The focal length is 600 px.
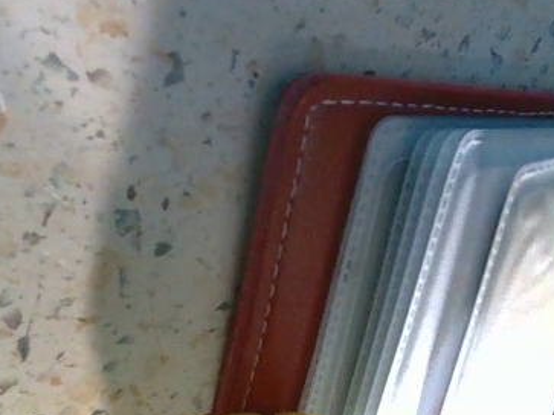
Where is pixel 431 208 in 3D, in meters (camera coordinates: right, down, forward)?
(0.021, 0.000, 0.083)

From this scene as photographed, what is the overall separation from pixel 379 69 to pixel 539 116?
0.036 m

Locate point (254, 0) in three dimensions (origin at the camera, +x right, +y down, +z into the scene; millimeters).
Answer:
(-3, -23, 67)

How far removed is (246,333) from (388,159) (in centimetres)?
3.1

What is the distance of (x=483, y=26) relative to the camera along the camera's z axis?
0.092 meters

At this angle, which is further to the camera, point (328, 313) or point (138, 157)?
point (328, 313)

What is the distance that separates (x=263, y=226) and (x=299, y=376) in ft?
0.087

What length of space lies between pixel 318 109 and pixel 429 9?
2.4cm

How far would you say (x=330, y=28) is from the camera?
7.5 cm

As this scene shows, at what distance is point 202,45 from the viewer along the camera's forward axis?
65mm

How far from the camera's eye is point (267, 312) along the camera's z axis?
0.269 ft

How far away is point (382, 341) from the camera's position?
90 millimetres

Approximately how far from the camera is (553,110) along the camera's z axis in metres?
0.103

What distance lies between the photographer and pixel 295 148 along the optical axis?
0.075m

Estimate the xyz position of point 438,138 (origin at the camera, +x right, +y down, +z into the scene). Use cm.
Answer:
(2.2, -0.9, 8.1)

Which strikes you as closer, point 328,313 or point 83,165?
point 83,165

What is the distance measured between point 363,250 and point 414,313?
1.3 cm

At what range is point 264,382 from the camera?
0.283ft

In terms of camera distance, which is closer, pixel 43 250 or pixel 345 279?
pixel 43 250

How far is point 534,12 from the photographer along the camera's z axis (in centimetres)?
9.8
